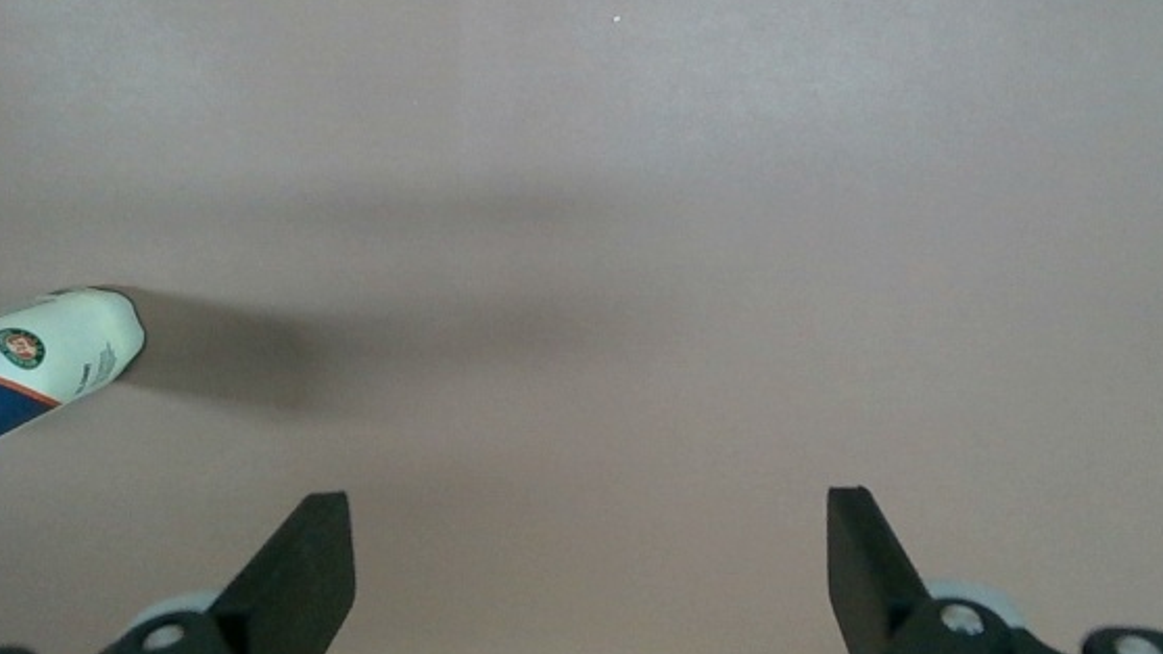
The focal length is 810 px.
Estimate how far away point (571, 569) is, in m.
0.62
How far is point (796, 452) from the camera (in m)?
0.61
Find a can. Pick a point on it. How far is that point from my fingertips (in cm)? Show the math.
Where the fingertips would meet: pixel (590, 502), depth ≈ 16.4 cm
Can: pixel (46, 352), depth ≈ 46.7 cm
Ahead = object depth - fingertip depth = 46.7 - 16.4 = 30.3 cm
Right of the fingertips ≈ -33.8 cm
Down from the fingertips ≈ 2.4 cm
Total distance = √(ahead² + right² + down²) = √(30.3² + (-33.8)² + 2.4²) = 45.5 cm
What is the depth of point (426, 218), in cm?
58.5
